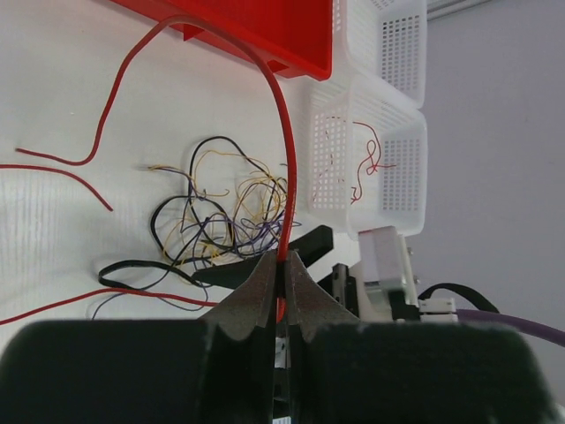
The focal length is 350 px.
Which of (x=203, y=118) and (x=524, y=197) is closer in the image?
(x=203, y=118)

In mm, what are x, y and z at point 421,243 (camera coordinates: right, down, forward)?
(369, 56, 856)

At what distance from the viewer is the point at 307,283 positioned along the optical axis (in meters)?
0.103

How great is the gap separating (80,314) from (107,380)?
14.89 inches

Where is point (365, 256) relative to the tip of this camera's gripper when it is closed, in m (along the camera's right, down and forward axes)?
(0.059, 0.005, 0.068)

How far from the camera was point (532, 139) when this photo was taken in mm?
699

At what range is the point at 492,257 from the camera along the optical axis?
751 mm

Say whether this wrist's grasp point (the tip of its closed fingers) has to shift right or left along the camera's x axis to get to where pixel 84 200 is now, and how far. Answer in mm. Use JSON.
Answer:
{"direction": "left", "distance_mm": 188}

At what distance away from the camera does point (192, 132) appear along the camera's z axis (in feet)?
1.450

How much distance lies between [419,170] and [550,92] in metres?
0.289

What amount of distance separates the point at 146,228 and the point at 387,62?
27.35 inches

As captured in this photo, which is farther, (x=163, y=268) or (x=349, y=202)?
(x=349, y=202)

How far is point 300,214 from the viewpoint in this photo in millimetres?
596

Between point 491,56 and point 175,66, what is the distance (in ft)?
2.328

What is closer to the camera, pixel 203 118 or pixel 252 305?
pixel 252 305

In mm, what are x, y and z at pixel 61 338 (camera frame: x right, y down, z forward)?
(-21, 12, 35)

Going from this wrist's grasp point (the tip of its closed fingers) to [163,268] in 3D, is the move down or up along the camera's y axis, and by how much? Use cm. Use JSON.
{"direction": "down", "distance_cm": 4.0}

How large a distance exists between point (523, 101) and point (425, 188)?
0.870ft

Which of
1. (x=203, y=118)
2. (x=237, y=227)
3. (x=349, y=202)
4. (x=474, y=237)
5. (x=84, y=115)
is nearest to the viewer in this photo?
(x=84, y=115)

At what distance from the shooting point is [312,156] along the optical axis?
60.7cm

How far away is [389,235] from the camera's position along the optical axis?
216 mm

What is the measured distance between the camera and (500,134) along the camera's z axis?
0.738 meters

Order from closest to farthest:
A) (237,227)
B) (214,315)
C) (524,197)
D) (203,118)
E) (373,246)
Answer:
(214,315)
(373,246)
(203,118)
(237,227)
(524,197)

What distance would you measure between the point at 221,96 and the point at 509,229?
660 mm

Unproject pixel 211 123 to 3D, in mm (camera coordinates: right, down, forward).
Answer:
(-82, -129, 464)

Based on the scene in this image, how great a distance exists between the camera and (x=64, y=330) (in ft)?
0.115

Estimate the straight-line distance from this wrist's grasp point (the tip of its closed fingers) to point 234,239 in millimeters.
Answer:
351
